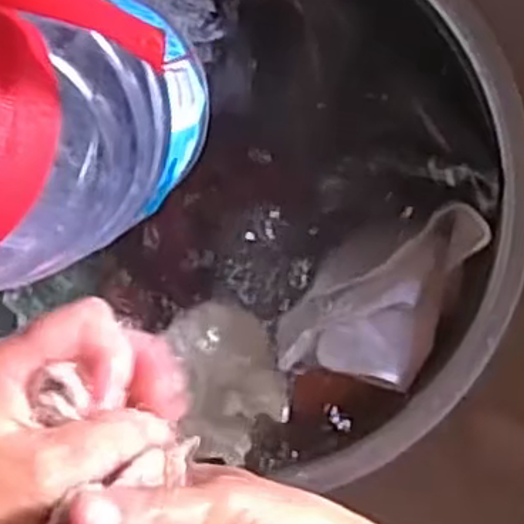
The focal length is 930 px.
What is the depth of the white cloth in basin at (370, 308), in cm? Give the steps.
Edge pixels: (457, 202), (362, 382)
Actual size ≈ 11.7 cm
Size in the image = √((457 − 362)² + (382 − 202)²) = 204 px
Distance = focal length × actual size / size in the image = 930 × 11.7 / 204 = 53.3 cm
